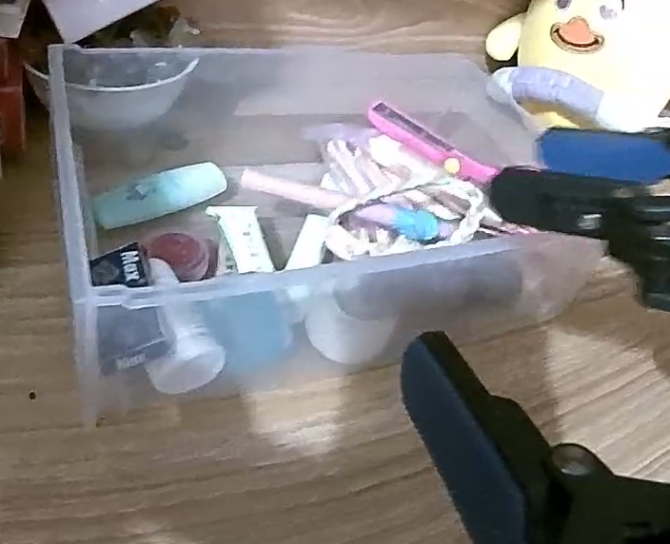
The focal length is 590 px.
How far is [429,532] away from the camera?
0.21 m

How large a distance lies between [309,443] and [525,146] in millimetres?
207

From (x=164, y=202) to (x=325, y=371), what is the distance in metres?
0.11

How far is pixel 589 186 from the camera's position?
0.549 feet

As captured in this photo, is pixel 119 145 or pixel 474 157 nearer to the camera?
pixel 119 145

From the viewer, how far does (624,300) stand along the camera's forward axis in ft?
1.15

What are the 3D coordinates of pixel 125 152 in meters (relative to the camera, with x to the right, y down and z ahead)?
(-0.115, -0.065, 0.302)

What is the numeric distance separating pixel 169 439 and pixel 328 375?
2.87 inches

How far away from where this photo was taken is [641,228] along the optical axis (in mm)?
145

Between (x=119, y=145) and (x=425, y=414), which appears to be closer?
(x=425, y=414)

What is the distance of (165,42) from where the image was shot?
0.30 metres

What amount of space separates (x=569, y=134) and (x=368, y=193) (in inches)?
4.46

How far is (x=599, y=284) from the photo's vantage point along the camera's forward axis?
353 mm

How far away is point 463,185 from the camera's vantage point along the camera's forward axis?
0.30 m

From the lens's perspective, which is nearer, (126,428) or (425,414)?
(425,414)

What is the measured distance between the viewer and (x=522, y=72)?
420mm

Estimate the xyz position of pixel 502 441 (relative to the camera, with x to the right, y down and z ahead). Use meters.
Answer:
(0.026, 0.026, 0.085)

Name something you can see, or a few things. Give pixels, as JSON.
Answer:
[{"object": "clear plastic rectangular bin", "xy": [102, 329]}]
